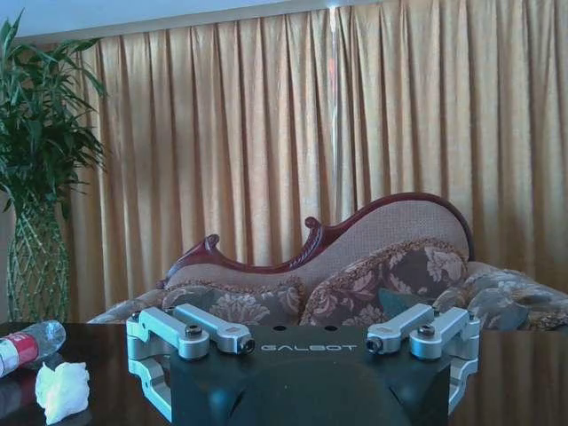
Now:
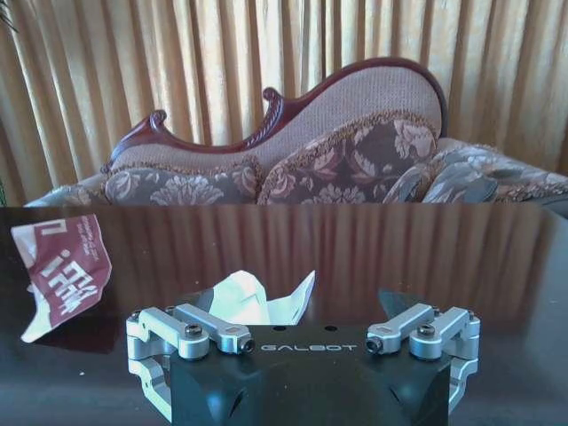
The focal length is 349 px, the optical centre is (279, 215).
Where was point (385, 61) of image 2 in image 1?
[412, 196]
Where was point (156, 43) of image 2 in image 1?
[212, 179]
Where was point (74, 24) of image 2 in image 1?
[149, 165]
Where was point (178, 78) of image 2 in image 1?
[228, 207]
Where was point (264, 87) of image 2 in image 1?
[304, 216]
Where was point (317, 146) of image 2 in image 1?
[356, 269]
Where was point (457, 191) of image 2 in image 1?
[492, 316]
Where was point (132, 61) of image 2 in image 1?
[191, 193]
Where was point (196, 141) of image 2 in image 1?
[241, 262]
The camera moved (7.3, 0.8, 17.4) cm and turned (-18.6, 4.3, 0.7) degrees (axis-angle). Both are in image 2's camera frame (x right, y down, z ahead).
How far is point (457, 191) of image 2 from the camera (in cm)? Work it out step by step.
Same point in image 1: (492, 316)
Lens distortion: small
Without the rotation = (492, 316) rotated by (18.6, -4.3, -0.7) degrees = (451, 196)
Disparity in x = 451 - 457 = -6 px, too small to triangulate
Depth by eye ~ 89.3 cm
